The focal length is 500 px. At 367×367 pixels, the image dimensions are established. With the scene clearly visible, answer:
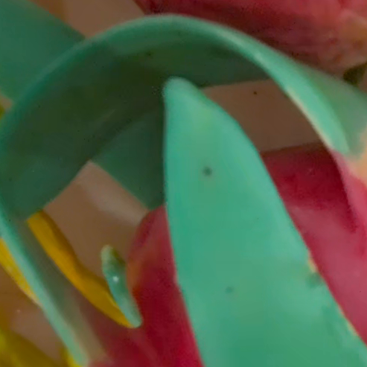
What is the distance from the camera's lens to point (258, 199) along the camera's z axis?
6.9 cm

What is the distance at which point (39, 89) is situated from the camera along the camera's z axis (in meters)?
0.10

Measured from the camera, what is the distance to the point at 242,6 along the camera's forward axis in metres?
0.09

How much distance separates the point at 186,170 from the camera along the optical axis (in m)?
0.07

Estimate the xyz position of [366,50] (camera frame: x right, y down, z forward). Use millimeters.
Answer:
(34, -24, 94)

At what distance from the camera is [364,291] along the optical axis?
0.216 feet

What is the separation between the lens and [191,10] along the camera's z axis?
0.09m

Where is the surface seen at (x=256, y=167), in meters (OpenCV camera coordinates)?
(0.010, -0.002, 0.070)

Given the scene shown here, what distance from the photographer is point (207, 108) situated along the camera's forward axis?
75mm

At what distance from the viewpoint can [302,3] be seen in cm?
8.3

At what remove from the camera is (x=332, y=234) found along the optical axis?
0.07 meters
